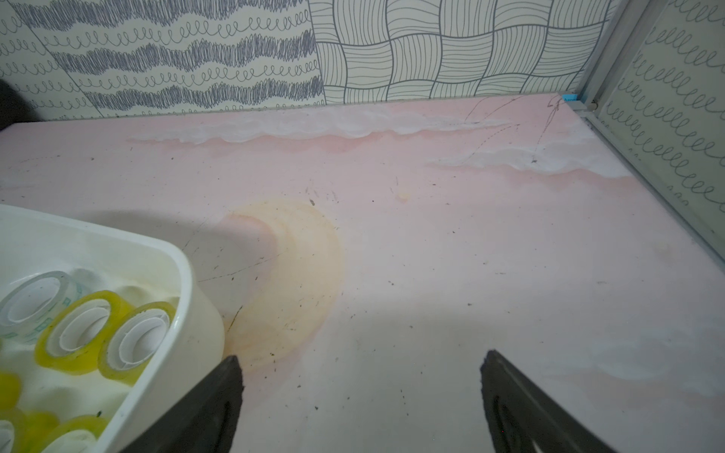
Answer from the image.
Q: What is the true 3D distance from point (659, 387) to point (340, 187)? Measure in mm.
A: 260mm
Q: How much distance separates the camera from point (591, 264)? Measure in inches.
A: 7.7in
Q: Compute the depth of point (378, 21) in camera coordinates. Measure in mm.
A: 353mm
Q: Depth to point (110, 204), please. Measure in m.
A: 0.285m
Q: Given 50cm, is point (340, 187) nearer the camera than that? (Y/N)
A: Y
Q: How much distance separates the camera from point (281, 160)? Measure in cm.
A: 31.2cm
